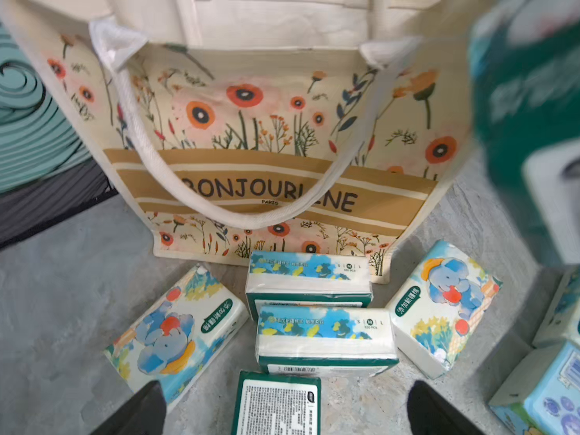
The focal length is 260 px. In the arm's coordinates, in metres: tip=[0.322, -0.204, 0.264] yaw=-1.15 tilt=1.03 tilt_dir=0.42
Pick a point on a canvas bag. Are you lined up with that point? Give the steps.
Canvas bag: pixel (265, 124)
Going straight down, the gripper lands at: (285, 406)
Offset right in the image ≈ -0.018 m
Offset up in the image ≈ 0.209 m
Image right, in the arm's axes = (cos(yaw), sin(yaw)) = (cos(-1.15), sin(-1.15)) = (0.408, -0.913)
Image up, in the arm's axes = (-sin(yaw), cos(yaw)) = (0.913, 0.408)
Move = offset right × image right + offset up × image up = -0.018 × (0.408, -0.913) + 0.209 × (0.913, 0.408) = (0.183, 0.102) m
New position = tip + move = (0.322, -0.204) + (0.183, 0.102) = (0.505, -0.102) m
Length of the move = √(0.183² + 0.102²) = 0.210 m
Lined up (within 0.02 m)? 0.210 ≥ 0.02, so no
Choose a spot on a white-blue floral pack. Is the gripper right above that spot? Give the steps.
White-blue floral pack: pixel (172, 342)
Going straight down, the gripper lands at: (285, 406)
Offset right in the image ≈ -0.129 m
Offset up in the image ≈ 0.058 m
Image right, in the arm's axes = (cos(yaw), sin(yaw)) = (cos(-1.15), sin(-1.15)) = (0.408, -0.913)
Image up, in the arm's axes = (-sin(yaw), cos(yaw)) = (0.913, 0.408)
Move = offset right × image right + offset up × image up = -0.129 × (0.408, -0.913) + 0.058 × (0.913, 0.408) = (0.000, 0.141) m
New position = tip + move = (0.322, -0.204) + (0.000, 0.141) = (0.322, -0.063) m
Length of the move = √(0.000² + 0.141²) = 0.141 m
Lined up (within 0.02 m)? 0.141 ≥ 0.02, so no
